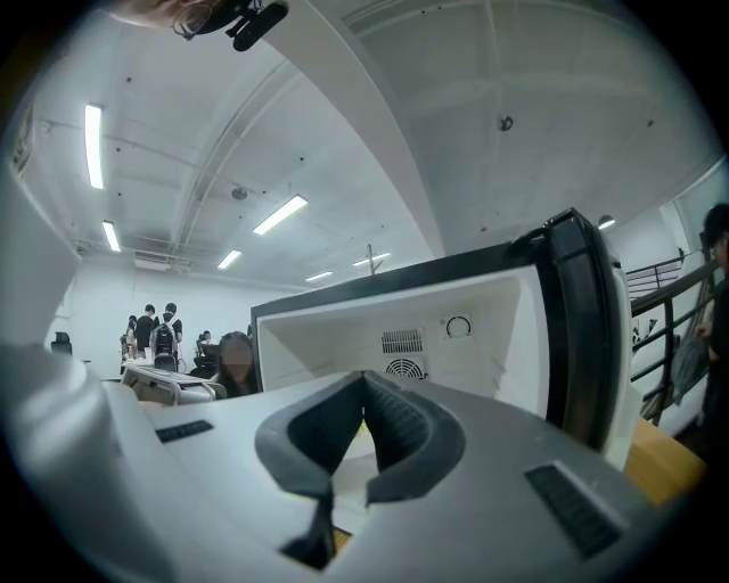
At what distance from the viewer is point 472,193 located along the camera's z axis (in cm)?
291.6

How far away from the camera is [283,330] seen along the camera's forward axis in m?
0.299

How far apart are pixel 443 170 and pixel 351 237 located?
2967mm

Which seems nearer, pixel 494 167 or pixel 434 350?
pixel 434 350

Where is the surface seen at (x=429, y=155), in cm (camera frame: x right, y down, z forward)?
(99.6, -206.5, 217.8)

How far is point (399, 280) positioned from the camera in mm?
158

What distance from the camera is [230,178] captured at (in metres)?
2.050

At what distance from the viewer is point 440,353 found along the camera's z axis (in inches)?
12.22

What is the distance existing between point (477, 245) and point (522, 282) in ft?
20.414

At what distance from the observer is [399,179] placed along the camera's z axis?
112.8 cm

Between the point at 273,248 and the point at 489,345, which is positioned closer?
the point at 489,345

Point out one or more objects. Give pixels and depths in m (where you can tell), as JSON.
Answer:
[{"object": "open door", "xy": [587, 331]}, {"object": "fridge", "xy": [489, 331], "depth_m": 0.260}]

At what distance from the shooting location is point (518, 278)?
0.114 metres

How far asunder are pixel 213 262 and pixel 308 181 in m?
4.168

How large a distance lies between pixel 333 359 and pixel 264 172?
3094 mm

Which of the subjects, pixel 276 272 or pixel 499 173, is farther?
pixel 276 272

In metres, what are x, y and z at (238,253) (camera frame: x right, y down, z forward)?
(-2.632, -0.739, 3.069)

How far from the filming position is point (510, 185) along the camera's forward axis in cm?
254.9
